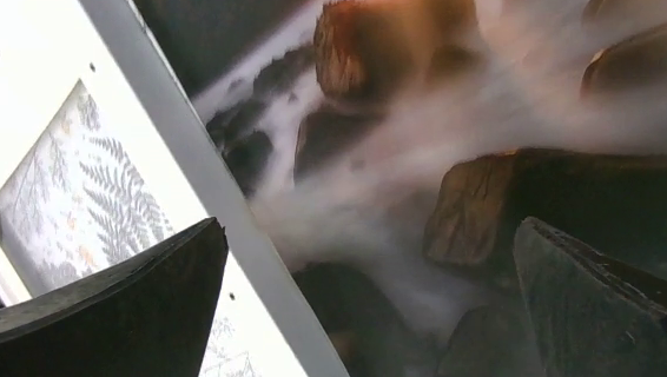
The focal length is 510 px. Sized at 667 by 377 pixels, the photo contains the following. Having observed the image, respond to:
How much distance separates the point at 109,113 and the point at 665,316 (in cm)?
27.7

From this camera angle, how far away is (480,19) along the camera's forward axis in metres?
0.17

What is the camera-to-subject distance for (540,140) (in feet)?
0.57

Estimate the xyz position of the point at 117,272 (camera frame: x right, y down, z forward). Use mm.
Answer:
(-43, 17, 106)

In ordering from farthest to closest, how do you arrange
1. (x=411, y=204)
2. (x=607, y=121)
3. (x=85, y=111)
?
1. (x=85, y=111)
2. (x=411, y=204)
3. (x=607, y=121)

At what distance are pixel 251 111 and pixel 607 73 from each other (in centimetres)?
15.8

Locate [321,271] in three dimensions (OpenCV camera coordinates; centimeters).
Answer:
(-0.6, 4.2, 26.5)

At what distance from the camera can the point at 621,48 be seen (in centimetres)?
14.7

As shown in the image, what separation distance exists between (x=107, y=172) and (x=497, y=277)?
0.870 ft

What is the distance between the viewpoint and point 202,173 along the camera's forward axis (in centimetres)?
26.7

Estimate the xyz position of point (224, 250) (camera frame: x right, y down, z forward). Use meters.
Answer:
(-0.033, 0.019, 0.158)

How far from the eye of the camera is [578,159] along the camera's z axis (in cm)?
16.8

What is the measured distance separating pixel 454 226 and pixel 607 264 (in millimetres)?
107

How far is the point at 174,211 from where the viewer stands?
28.2cm

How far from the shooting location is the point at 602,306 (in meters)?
0.09

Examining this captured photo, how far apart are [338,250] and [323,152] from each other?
0.166ft

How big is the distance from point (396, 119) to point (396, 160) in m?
0.02

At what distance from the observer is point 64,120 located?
0.36 meters

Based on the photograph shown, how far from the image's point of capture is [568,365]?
0.11 meters

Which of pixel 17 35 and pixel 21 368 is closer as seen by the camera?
pixel 21 368

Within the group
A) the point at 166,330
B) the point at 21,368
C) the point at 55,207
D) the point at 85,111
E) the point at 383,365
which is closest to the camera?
the point at 21,368

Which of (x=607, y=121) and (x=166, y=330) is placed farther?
(x=607, y=121)

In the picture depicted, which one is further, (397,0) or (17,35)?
(17,35)
